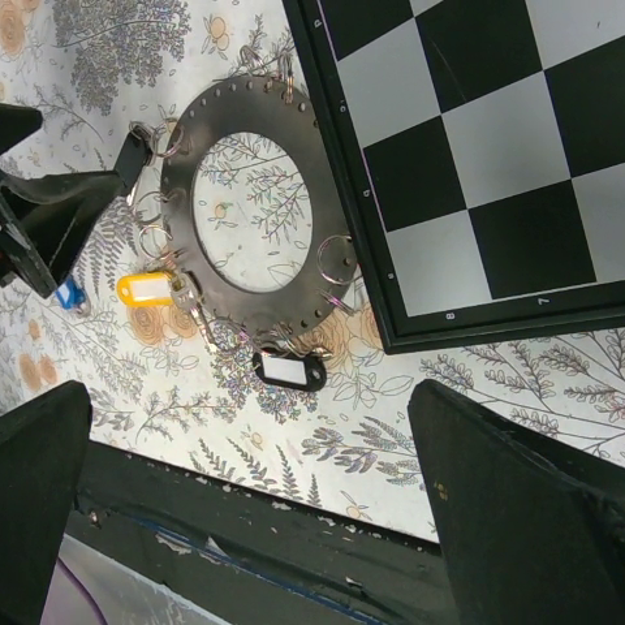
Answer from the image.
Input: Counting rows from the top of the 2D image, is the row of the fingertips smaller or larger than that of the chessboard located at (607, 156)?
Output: larger
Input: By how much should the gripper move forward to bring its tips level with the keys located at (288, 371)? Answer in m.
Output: roughly 0.097 metres
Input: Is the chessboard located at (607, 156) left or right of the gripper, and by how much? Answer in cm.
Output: 11.1 centimetres right
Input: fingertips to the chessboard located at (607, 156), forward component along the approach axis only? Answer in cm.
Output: roughly 6.8 centimetres
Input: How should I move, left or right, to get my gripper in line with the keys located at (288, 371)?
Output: right
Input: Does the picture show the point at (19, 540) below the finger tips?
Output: yes
